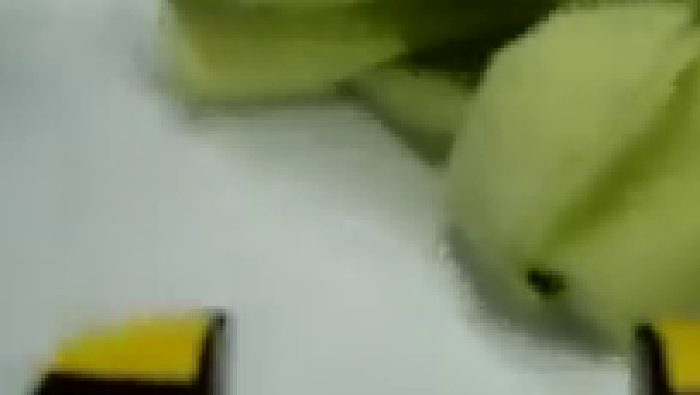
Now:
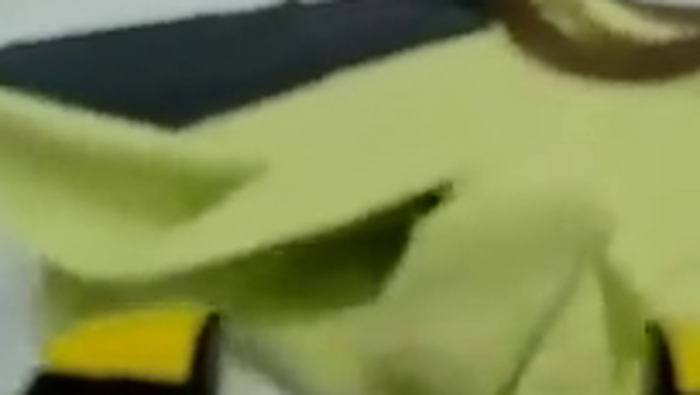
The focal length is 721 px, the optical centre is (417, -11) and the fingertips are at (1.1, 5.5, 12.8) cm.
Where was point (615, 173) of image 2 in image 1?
out of view
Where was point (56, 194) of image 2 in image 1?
out of view
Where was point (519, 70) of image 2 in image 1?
out of view
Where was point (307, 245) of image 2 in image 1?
[470, 7]
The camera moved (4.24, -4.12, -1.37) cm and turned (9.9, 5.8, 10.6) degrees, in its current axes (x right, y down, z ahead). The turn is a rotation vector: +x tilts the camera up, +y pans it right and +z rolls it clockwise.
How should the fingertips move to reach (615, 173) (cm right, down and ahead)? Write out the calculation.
Same point in image 1: out of view, so can't triangulate
Depth by eye ≈ 23.0 cm
Right of the camera ≈ 6.7 cm
Down from the camera ≈ 6.2 cm
From the fingertips = (right, down, depth) - fingertips = (6.7, 6.2, 23.0) - (1.1, 5.5, 12.8) = (5.6, 0.7, 10.2) cm
Would the fingertips close on that exact spot? no
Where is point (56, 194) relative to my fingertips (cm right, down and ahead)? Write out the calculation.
Same point in image 1: out of view, so can't triangulate
Depth by eye ≈ 22.8 cm
Right of the camera ≈ -12.9 cm
Down from the camera ≈ 7.3 cm
From the fingertips = (right, down, depth) - fingertips = (-12.9, 7.3, 22.8) - (1.1, 5.5, 12.8) = (-14.0, 1.8, 10.0) cm
Would the fingertips close on that exact spot? no
